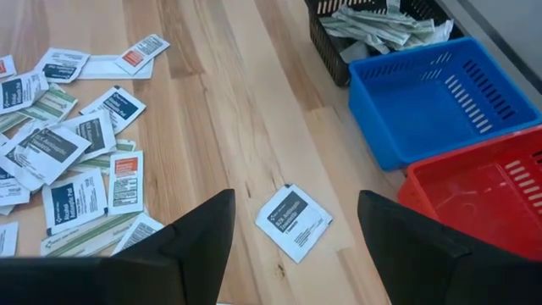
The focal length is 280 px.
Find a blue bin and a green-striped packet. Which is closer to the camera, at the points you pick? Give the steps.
Blue bin: pixel (437, 101), depth ≈ 32.3 cm
Green-striped packet: pixel (81, 241), depth ≈ 23.8 cm
Depths: 23.8 < 32.3
Closer: green-striped packet
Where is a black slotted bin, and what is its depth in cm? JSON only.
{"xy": [432, 13], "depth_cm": 33.0}
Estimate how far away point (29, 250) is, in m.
0.23
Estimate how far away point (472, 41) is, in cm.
29.0
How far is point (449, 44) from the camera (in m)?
0.29
